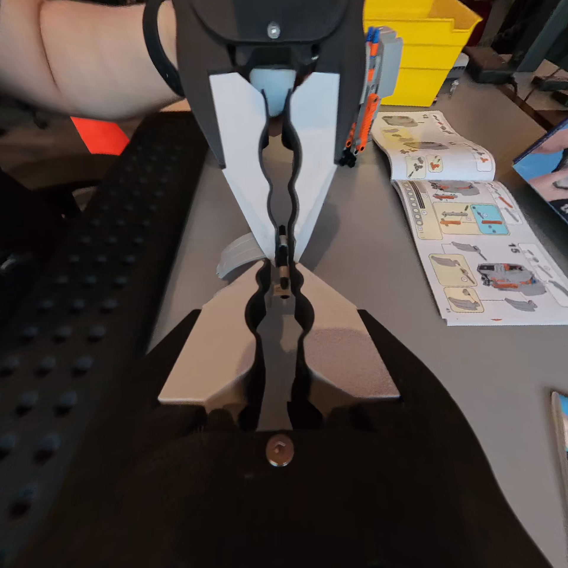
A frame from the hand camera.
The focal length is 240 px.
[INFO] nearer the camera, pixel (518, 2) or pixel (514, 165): Pixel (514, 165)
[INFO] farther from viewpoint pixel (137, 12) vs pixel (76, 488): Pixel (137, 12)
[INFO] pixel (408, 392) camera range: 7 centimetres
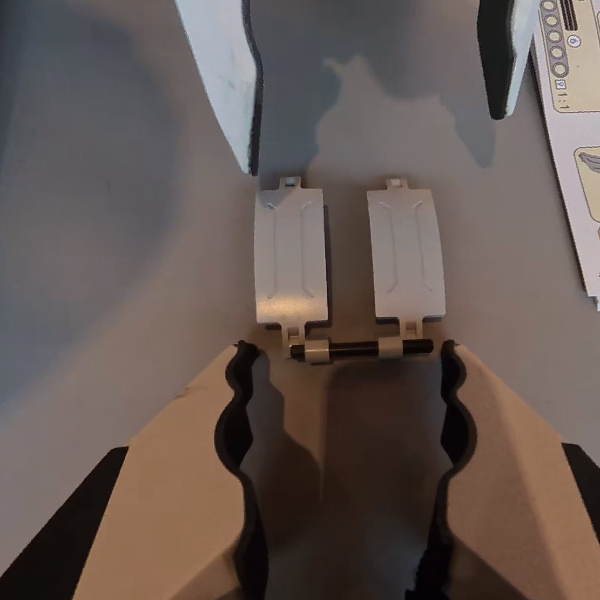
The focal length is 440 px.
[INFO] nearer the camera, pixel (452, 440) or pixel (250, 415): Pixel (452, 440)
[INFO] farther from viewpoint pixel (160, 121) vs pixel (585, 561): Pixel (160, 121)
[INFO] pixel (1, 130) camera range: 21 centimetres
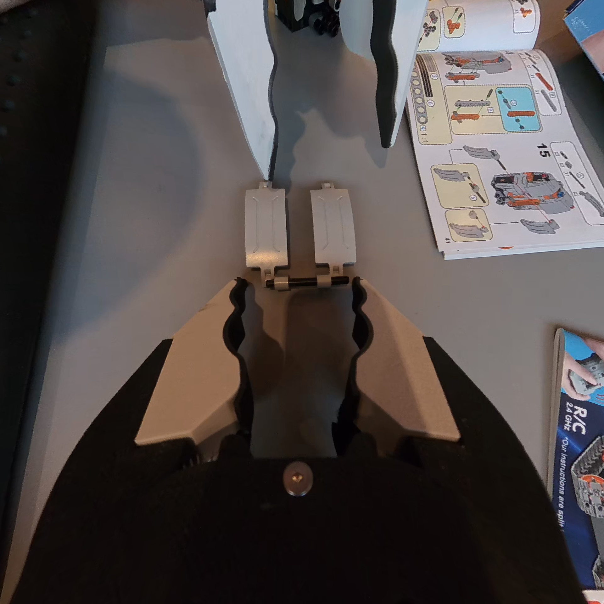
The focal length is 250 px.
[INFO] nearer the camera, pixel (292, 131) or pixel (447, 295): Pixel (447, 295)
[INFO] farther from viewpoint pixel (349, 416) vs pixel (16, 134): Pixel (16, 134)
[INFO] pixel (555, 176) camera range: 18 centimetres
